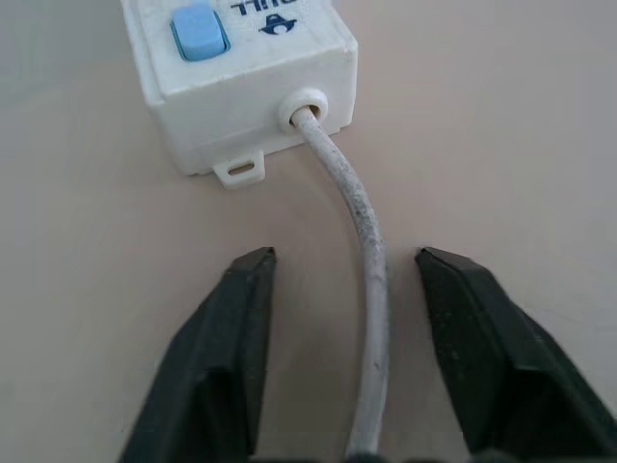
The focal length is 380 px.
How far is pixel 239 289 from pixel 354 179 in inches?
1.76

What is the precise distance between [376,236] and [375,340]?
2.5 centimetres

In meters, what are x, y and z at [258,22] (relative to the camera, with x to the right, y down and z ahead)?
(-0.015, -0.061, 0.110)

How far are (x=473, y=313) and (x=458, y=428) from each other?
3.1cm

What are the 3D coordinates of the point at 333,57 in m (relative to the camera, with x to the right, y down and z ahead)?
(0.007, -0.049, 0.106)

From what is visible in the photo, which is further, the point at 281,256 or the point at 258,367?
the point at 281,256

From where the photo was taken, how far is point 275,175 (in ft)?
0.421

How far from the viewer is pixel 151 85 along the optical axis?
102 millimetres

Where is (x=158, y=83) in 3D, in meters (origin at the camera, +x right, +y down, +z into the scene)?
(-0.040, -0.040, 0.101)

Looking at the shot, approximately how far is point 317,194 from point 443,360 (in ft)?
0.209

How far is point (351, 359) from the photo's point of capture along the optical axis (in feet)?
0.307

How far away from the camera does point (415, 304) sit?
9.9 centimetres

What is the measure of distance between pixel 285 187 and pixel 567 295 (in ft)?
0.289

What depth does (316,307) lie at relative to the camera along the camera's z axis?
0.102m

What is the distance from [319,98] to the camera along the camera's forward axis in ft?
0.370

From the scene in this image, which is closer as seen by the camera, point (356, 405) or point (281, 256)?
point (356, 405)

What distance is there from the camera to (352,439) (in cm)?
8.0

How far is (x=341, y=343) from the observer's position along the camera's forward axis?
96mm

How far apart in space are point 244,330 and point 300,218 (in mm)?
57

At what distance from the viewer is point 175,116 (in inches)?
4.14

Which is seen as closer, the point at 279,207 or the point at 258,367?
the point at 258,367
